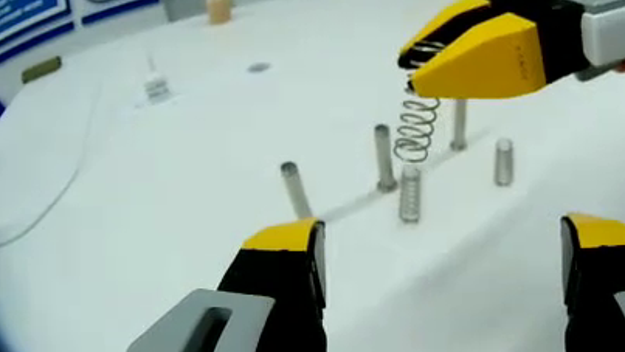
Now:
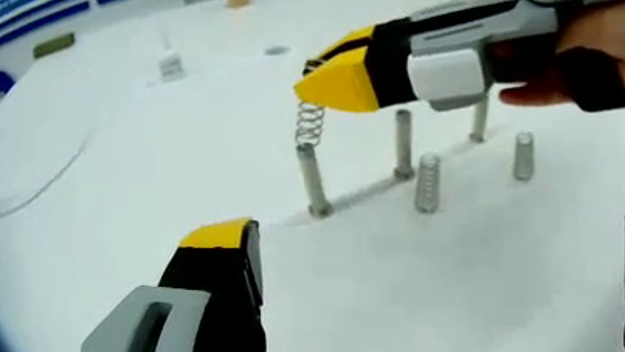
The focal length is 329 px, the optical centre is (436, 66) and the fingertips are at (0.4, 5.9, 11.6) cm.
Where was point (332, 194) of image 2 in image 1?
[318, 209]
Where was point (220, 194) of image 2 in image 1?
[213, 214]
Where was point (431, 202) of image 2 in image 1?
[415, 212]
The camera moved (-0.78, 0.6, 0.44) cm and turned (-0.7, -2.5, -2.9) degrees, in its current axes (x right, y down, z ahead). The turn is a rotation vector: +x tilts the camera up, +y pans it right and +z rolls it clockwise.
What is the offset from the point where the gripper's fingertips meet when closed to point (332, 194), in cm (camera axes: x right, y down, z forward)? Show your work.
In image 1: (318, 209)
Lens distortion: too large to triangulate
Estimated depth ≈ 22.4 cm
Right of the camera ≈ -7.7 cm
Down from the camera ≈ 9.5 cm
Offset = (right, down, depth) - fingertips = (-7.7, 9.5, 22.4) - (0.4, 5.9, 11.6) = (-8.1, 3.6, 10.8) cm
Between the fingers? no
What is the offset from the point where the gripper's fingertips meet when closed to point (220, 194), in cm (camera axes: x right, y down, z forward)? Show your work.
In image 1: (213, 214)
Lens distortion: too large to triangulate
Estimated depth ≈ 20.3 cm
Right of the camera ≈ -16.8 cm
Down from the camera ≈ 10.0 cm
Offset = (right, down, depth) - fingertips = (-16.8, 10.0, 20.3) - (0.4, 5.9, 11.6) = (-17.2, 4.1, 8.7) cm
Between the fingers? no
